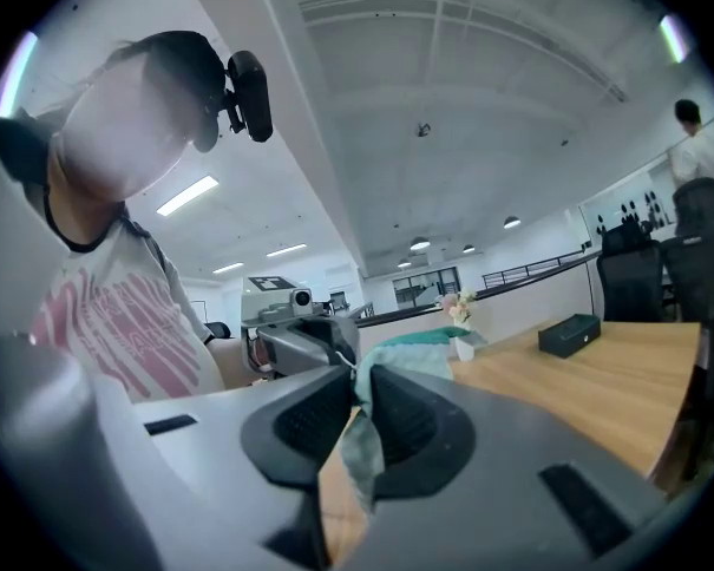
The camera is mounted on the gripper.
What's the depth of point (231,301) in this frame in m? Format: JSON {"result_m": 5.11}
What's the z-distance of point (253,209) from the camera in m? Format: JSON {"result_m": 3.27}
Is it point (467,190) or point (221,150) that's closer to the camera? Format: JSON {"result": "point (221,150)"}
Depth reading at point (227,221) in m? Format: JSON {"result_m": 3.35}
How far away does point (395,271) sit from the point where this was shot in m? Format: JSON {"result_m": 6.38}
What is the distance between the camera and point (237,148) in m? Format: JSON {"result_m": 1.87}
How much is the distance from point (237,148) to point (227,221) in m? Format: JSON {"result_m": 1.98}
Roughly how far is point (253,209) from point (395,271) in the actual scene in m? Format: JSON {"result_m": 4.91}
